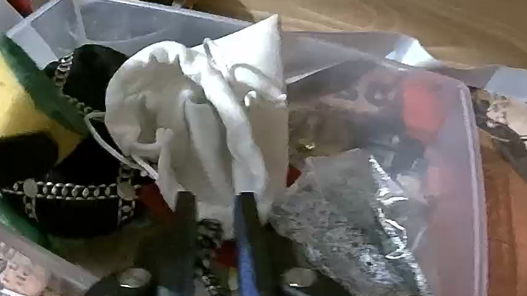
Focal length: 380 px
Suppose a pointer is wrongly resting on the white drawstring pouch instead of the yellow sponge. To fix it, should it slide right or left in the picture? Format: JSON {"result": "left"}
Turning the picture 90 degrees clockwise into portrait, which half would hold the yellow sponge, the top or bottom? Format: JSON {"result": "top"}
